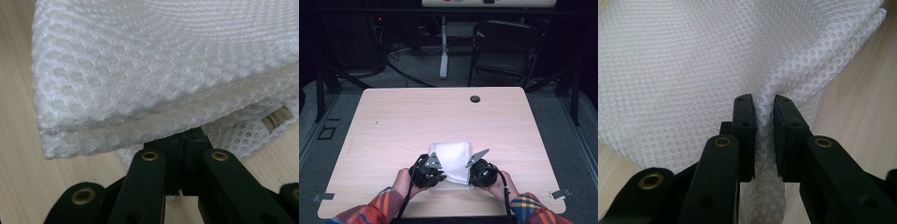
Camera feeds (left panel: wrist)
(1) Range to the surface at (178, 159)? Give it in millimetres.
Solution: Approx. 71 millimetres
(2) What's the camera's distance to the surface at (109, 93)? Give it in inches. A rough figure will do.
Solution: Approx. 2 inches
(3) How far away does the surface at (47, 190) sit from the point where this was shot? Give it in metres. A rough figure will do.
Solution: Approx. 0.12 metres
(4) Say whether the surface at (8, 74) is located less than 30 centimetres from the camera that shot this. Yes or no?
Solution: Yes
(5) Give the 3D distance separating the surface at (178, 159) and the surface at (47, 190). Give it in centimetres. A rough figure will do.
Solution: Approx. 9 centimetres
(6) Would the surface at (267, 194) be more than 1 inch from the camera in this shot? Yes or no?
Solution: Yes
